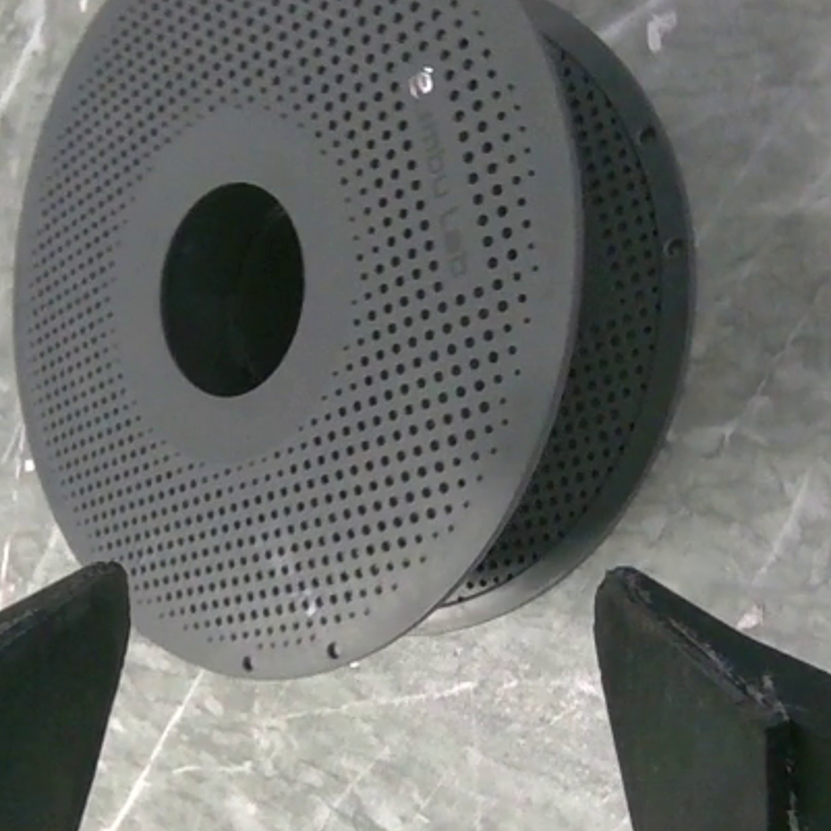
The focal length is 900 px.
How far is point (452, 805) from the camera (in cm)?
27.5
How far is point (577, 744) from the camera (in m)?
0.248
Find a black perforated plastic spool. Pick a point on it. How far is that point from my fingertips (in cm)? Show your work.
Where the fingertips would meet: pixel (360, 585), depth ≈ 14.9 cm
Black perforated plastic spool: pixel (633, 347), depth ≈ 21.7 cm
Ahead = object depth − fingertip depth = 21.7 − 14.9 = 6.8 cm
Right of the fingertips ≈ 6.3 cm
Down from the fingertips ≈ -4.9 cm
Straight-line distance = √(ahead² + right² + down²) = √(6.8² + 6.3² + (-4.9)²) = 10.5 cm
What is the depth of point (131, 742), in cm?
37.2
